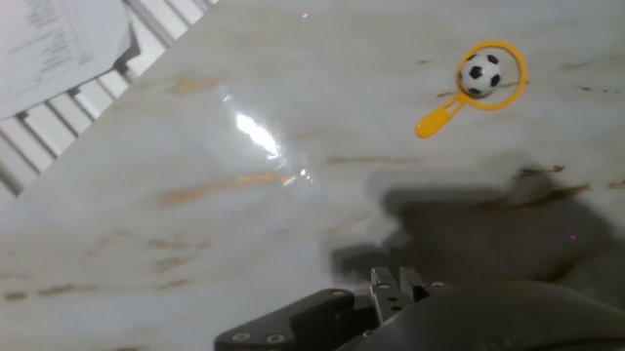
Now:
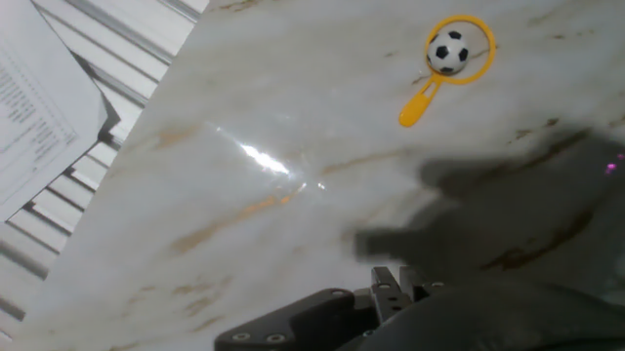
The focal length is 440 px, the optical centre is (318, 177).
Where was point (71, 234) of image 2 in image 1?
[57, 157]
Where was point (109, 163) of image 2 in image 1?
[118, 94]
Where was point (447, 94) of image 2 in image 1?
[467, 116]
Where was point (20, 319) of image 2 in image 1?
out of view
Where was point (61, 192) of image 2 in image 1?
[59, 111]
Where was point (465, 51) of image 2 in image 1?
[497, 77]
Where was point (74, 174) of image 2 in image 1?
[78, 95]
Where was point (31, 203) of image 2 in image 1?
[25, 114]
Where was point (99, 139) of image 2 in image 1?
[113, 67]
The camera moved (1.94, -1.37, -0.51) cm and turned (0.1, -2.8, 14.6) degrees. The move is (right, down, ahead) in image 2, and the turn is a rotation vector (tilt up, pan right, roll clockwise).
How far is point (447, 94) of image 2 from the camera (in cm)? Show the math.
Same point in image 1: (467, 116)
Lens distortion: small
Corrected for the turn = (467, 116) rotated by (-0.1, 2.8, -14.6) degrees = (471, 77)
Shift in x = 471 − 447 = 24 px
Pixels from centre = 471 − 318 = 153 px
Depth = (focal length × move right − pixels from centre × move ahead) / shift = (440 × 1.94 − 153 × (-0.51)) / 24 = (853.6 − (-78.03)) / 24 = 931.63 / 24 = 38.8 cm
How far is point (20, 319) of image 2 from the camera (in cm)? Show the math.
Same point in image 1: out of view, so can't triangulate
Depth ≈ 41.1 cm
